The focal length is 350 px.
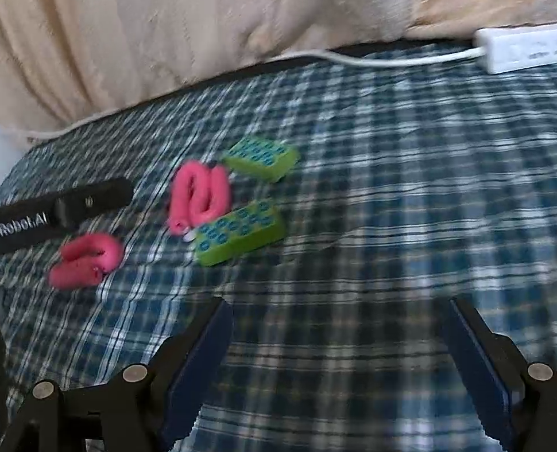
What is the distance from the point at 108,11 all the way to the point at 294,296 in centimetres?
50.1

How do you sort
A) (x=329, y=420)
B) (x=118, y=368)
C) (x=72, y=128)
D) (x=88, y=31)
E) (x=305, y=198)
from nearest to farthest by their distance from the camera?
1. (x=329, y=420)
2. (x=118, y=368)
3. (x=305, y=198)
4. (x=88, y=31)
5. (x=72, y=128)

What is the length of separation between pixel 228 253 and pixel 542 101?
0.30m

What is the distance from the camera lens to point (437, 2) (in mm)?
330

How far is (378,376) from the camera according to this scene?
0.494ft

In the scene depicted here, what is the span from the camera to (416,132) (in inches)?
10.29

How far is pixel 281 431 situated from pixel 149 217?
0.714 ft

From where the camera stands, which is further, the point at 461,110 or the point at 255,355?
the point at 461,110

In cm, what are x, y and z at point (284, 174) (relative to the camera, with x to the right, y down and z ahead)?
(0.4, -4.0, 27.9)

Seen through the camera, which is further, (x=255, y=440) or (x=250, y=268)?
(x=250, y=268)

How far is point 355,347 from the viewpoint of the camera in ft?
0.54

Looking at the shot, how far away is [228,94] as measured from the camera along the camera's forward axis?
1.442 feet

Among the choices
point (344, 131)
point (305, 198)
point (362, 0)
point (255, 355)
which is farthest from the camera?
point (362, 0)

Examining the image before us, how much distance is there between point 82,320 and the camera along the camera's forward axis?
24.2 cm

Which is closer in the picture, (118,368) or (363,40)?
(118,368)

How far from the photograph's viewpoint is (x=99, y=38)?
18.29 inches

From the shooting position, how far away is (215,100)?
17.28 inches

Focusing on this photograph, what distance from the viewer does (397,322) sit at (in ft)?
0.54

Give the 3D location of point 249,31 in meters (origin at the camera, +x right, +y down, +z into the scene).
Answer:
(-0.049, -0.264, 0.432)

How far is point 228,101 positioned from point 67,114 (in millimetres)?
414

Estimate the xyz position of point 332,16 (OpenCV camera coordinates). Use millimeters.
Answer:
(57, -258, 378)

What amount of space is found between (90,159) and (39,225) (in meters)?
0.40

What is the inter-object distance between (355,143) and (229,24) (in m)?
0.29
